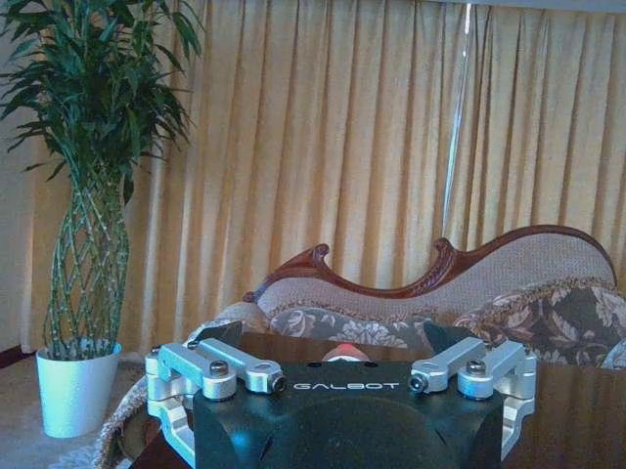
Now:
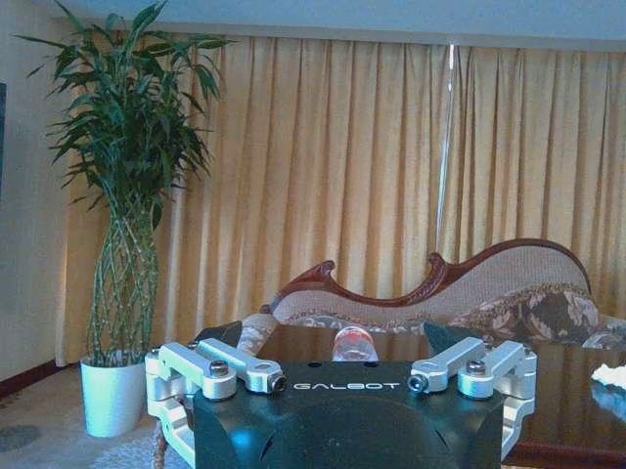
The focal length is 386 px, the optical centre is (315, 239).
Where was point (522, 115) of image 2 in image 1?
[544, 87]
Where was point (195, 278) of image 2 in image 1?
[175, 260]
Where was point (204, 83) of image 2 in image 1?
[185, 37]
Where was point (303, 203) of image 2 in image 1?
[296, 180]
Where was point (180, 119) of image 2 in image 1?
[152, 76]
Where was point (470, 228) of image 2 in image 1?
[481, 212]
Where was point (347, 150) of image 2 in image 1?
[347, 122]
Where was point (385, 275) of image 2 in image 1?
[385, 261]
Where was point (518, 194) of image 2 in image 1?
[535, 176]
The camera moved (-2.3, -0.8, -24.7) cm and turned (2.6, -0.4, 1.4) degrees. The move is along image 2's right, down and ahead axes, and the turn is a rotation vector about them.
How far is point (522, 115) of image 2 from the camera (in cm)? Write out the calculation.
Match in image 1: (544, 87)
Lens distortion: small
With the camera's turn undone = (544, 87) rotated by (-2.6, 0.4, -1.4) degrees = (540, 101)
Disparity in x = 540 − 522 = 18 px
Pixels from centre = 540 − 315 = 225 px
Depth = (focal length × move right − pixels from centre × move ahead) / disparity = (386 × (-2.3) − 225 × (-24.7)) / 18 = (-887.8 − (-5557.5)) / 18 = 4669.7 / 18 = 259.4 cm
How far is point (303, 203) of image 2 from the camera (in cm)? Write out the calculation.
Match in image 1: (296, 180)
Lens distortion: small
With the camera's turn undone = (296, 180) rotated by (-2.6, 0.4, -1.4) degrees = (298, 198)
Disparity in x = 298 − 303 = -5 px, too small to triangulate
Depth by eye ≈ 256.4 cm
